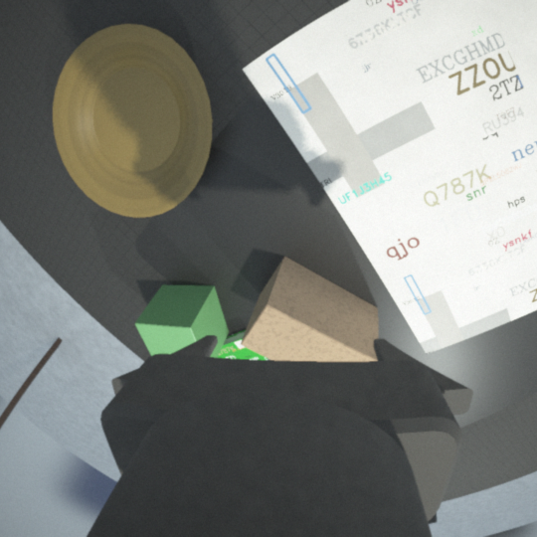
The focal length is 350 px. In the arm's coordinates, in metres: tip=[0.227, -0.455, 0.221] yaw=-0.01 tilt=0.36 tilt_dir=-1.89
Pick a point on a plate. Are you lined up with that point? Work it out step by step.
Plate: at (132, 120)
Where the gripper would land: (322, 222)
Error right in the image ≈ -0.149 m
Error up in the image ≈ 0.085 m
Image right, in the arm's axes = (cos(yaw), sin(yaw)) = (cos(-0.01), sin(-0.01)) = (1.000, -0.010)
Image up, in the arm's axes = (-sin(yaw), cos(yaw)) = (0.010, 1.000)
Move = error right × image right + error up × image up = -0.149 × (1.000, -0.010) + 0.085 × (0.010, 1.000) = (-0.148, 0.086) m
Goal = tip + move = (0.227, -0.455) + (-0.148, 0.086) = (0.079, -0.369) m
Length of the move = √((-0.148)² + 0.086²) = 0.171 m
Lined up (within 0.02 m)? 0.171 ≥ 0.02, so no
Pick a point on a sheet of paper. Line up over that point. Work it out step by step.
Sheet of paper: at (450, 153)
Where the gripper would land: (322, 222)
Error right in the image ≈ 0.088 m
Error up in the image ≈ 0.063 m
Image right, in the arm's axes = (cos(yaw), sin(yaw)) = (cos(-0.01), sin(-0.01)) = (1.000, -0.010)
Image up, in the arm's axes = (-sin(yaw), cos(yaw)) = (0.010, 1.000)
Move = error right × image right + error up × image up = 0.088 × (1.000, -0.010) + 0.063 × (0.010, 1.000) = (0.089, 0.062) m
Goal = tip + move = (0.227, -0.455) + (0.089, 0.062) = (0.316, -0.393) m
Length of the move = √(0.089² + 0.062²) = 0.108 m
Lined up to begin with (within 0.02 m)? 0.108 ≥ 0.02, so no
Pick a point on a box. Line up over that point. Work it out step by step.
Box: at (310, 319)
Where the gripper would land: (322, 222)
Error right in the image ≈ -0.002 m
Error up in the image ≈ -0.048 m
Image right, in the arm's axes = (cos(yaw), sin(yaw)) = (cos(-0.01), sin(-0.01)) = (1.000, -0.010)
Image up, in the arm's axes = (-sin(yaw), cos(yaw)) = (0.010, 1.000)
Move = error right × image right + error up × image up = -0.002 × (1.000, -0.010) + (-0.048) × (0.010, 1.000) = (-0.002, -0.048) m
Goal = tip + move = (0.227, -0.455) + (-0.002, -0.048) = (0.225, -0.503) m
Length of the move = √((-0.002)² + (-0.048)²) = 0.048 m
Lined up to begin with (within 0.02 m)? 0.048 ≥ 0.02, so no
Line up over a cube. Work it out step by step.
Cube: at (182, 318)
Where the gripper would land: (322, 222)
Error right in the image ≈ -0.111 m
Error up in the image ≈ -0.071 m
Image right, in the arm's axes = (cos(yaw), sin(yaw)) = (cos(-0.01), sin(-0.01)) = (1.000, -0.010)
Image up, in the arm's axes = (-sin(yaw), cos(yaw)) = (0.010, 1.000)
Move = error right × image right + error up × image up = -0.111 × (1.000, -0.010) + (-0.071) × (0.010, 1.000) = (-0.112, -0.070) m
Goal = tip + move = (0.227, -0.455) + (-0.112, -0.070) = (0.115, -0.525) m
Length of the move = √((-0.112)² + (-0.070)²) = 0.132 m
Lined up to begin with (within 0.02 m)? 0.132 ≥ 0.02, so no
